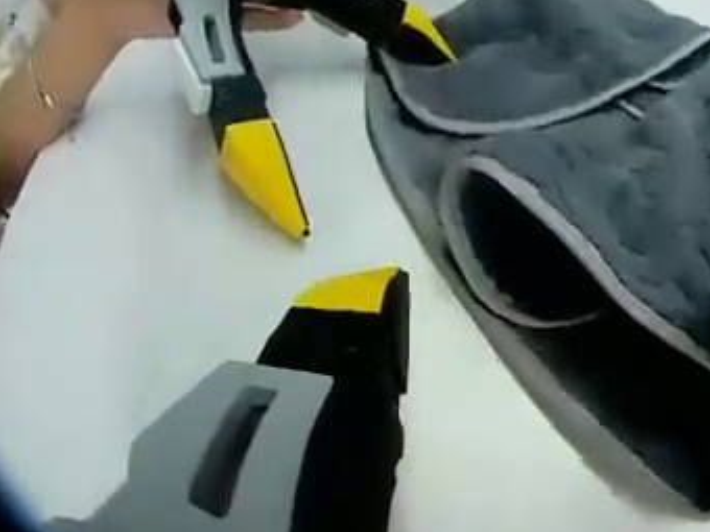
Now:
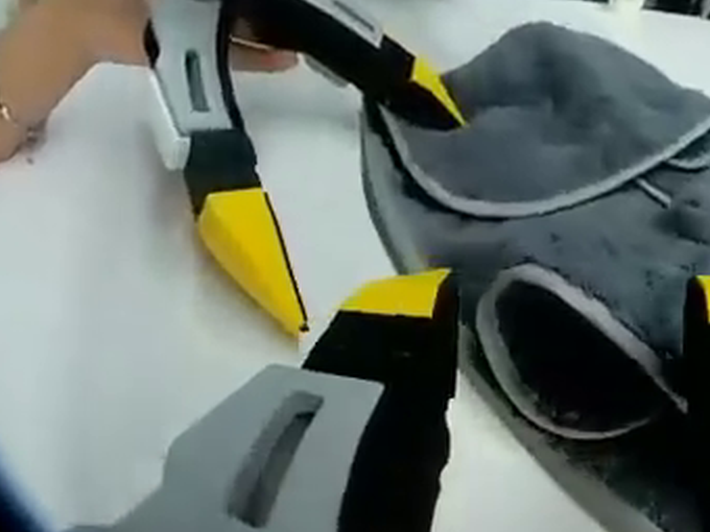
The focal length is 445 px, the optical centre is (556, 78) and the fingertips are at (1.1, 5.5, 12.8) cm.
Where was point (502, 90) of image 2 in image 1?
[488, 28]
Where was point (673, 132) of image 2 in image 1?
[655, 56]
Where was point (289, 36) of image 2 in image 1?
out of view
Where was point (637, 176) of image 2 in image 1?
[617, 97]
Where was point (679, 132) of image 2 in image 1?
[661, 56]
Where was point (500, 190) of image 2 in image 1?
[483, 113]
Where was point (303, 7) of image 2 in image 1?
out of view
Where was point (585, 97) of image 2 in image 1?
[565, 29]
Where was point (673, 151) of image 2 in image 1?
[653, 73]
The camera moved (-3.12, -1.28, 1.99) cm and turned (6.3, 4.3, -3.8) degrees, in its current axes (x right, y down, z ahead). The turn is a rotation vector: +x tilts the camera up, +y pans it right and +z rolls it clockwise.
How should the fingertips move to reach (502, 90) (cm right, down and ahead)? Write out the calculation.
In image 1: (488, 28)
Lens distortion: small
Corrected for the turn = (488, 28) rotated by (-6.3, -4.3, 3.8) degrees = (456, 71)
Shift in x = 456 - 502 = -46 px
Pixels from centre = 456 - 556 = -100 px
Depth = (focal length * move right - pixels from centre * move ahead) / shift = (445 * (-3.12) - (-100) * 1.99) / (-46) = (-1388.4 - (-199)) / (-46) = -1189.4 / (-46) = 25.9 cm
Right of the camera = (x - centre x) * depth / focal length = (502 - 556) * 25.9 / 445 = -3.1 cm
Down from the camera = (y - centre y) * depth / focal length = (90 - 78) * 25.9 / 445 = 0.7 cm
From the fingertips = (right, down, depth) - fingertips = (-3.1, 0.7, 25.9) - (1.1, 5.5, 12.8) = (-4.2, -4.8, 13.1) cm
Between the fingers? no
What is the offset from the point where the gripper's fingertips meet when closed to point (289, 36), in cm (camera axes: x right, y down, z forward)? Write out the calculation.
In image 1: out of view, so can't triangulate
Depth by eye ~ 19.8 cm
Right of the camera ~ -13.7 cm
Down from the camera ~ -2.2 cm
From the fingertips = (right, down, depth) - fingertips = (-13.7, -2.2, 19.8) - (1.1, 5.5, 12.8) = (-14.8, -7.7, 7.0) cm
Between the fingers? no
